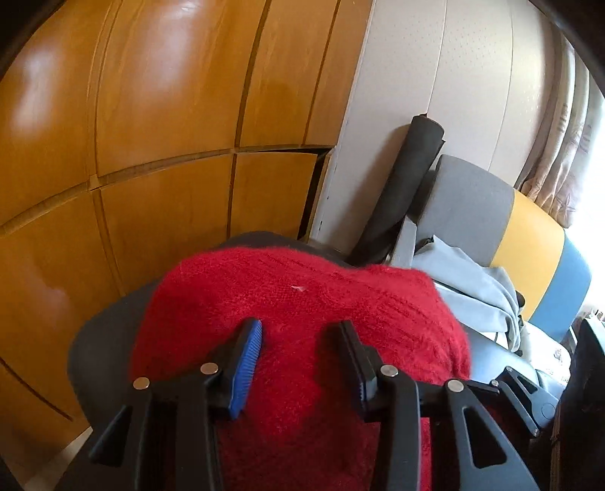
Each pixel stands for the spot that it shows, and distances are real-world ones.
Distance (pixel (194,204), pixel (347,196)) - 37.9in.
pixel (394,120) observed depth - 37.9in.
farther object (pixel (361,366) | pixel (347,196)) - Pixel (347,196).
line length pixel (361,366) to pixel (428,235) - 39.1in.
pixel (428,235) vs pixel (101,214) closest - Pixel (101,214).
